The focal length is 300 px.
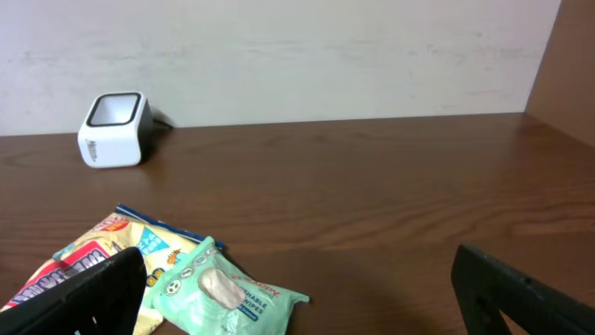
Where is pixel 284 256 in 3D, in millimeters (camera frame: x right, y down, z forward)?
(-11, 93, 310)

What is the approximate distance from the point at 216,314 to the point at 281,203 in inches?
7.03

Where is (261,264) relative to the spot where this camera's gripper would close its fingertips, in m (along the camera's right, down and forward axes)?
(-0.033, 0.064, 0.207)

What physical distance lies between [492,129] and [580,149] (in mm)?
125

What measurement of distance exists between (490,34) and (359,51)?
0.236 meters

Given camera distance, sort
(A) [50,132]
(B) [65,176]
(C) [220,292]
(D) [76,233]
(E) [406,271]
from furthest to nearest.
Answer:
(A) [50,132], (B) [65,176], (D) [76,233], (E) [406,271], (C) [220,292]

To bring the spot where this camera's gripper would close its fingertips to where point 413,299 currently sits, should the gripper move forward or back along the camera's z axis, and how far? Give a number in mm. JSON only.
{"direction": "forward", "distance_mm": 170}

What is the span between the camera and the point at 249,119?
0.593 m

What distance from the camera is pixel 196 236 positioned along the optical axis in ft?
1.004

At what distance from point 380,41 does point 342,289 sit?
17.09 inches

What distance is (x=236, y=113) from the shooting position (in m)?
0.586

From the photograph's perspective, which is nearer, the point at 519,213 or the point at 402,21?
the point at 519,213

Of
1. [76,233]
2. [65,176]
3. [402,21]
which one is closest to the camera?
[76,233]

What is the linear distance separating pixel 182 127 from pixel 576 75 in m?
0.700

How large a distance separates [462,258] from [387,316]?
19.0cm

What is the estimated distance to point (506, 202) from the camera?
37.3 cm

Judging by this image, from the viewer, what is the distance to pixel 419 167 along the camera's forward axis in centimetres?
44.8

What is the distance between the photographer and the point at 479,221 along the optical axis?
1.132ft

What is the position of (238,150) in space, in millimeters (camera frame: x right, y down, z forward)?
(-95, -27, 508)

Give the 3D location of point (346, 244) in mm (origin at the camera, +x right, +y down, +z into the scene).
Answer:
(55, 83, 322)

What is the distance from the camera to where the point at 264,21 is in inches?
19.92

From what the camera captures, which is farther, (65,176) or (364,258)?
(65,176)

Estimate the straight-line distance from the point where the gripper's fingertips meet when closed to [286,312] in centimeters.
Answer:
15.7

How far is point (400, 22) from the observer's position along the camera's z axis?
0.518m

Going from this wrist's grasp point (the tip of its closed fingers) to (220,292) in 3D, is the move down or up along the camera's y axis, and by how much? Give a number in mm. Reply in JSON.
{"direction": "down", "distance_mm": 63}

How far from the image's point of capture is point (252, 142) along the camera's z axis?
531mm

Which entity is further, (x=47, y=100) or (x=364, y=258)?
(x=47, y=100)
